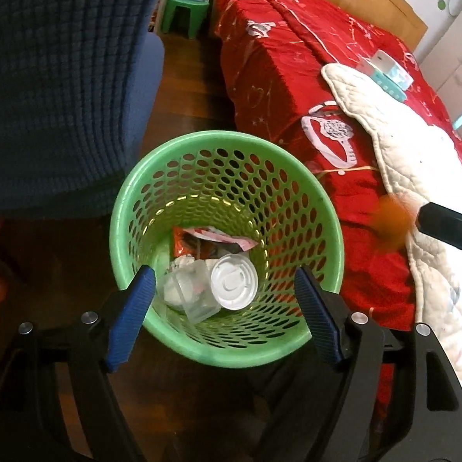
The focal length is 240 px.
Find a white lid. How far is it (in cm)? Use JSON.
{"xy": [233, 283], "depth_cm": 37.4}
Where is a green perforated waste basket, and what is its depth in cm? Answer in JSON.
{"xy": [130, 205], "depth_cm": 22.2}
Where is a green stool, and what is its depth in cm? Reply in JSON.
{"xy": [191, 4], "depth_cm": 106.4}
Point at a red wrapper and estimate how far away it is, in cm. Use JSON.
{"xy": [208, 240], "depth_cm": 40.2}
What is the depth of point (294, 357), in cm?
24.3
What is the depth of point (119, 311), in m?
0.08
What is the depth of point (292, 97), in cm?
44.4
